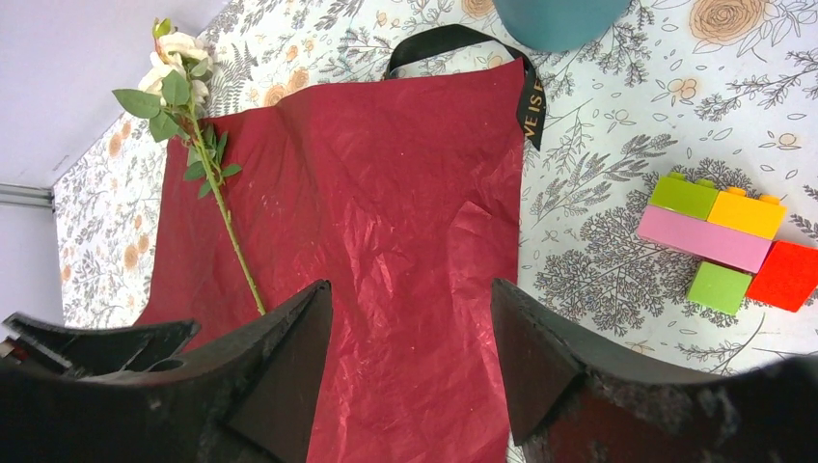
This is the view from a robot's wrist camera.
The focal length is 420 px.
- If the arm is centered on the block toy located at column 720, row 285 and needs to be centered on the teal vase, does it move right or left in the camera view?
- left
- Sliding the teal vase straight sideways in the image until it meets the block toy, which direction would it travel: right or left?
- right
